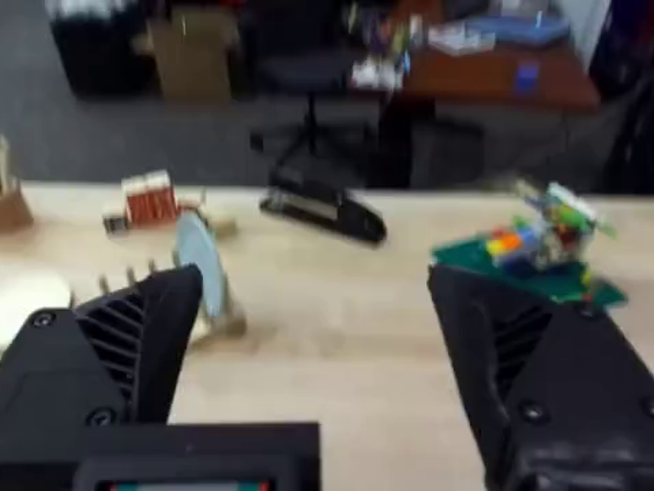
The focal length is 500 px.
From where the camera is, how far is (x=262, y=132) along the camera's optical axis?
107.42 inches

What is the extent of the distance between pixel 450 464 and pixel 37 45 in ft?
16.427

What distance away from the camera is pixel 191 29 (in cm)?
292.8

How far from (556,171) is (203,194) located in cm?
229.1

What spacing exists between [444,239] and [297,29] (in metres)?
1.896

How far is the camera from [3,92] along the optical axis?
3342 millimetres

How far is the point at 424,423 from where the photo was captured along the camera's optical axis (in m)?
0.443

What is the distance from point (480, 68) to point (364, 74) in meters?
0.364

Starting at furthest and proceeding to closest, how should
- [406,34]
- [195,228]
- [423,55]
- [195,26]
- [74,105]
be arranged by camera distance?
[74,105], [195,26], [406,34], [423,55], [195,228]

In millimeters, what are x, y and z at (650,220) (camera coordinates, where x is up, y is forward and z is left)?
(35, 690, -440)

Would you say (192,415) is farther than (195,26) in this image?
No

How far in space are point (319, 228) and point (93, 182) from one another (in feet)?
6.850

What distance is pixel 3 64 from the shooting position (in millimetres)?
3823

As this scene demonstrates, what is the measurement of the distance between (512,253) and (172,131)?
2652mm

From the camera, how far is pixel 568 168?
256.4 cm

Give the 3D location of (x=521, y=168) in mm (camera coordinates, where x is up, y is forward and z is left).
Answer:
(391, 2552, -983)

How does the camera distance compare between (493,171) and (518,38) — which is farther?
(493,171)

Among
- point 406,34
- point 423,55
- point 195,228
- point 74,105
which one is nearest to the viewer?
point 195,228

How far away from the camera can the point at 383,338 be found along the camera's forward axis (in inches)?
20.47

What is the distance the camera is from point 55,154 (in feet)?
8.588

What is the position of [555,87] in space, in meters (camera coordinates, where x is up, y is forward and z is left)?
(0.431, 1.374, -0.623)

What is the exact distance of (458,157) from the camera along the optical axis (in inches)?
103.88

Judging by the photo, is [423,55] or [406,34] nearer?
[423,55]
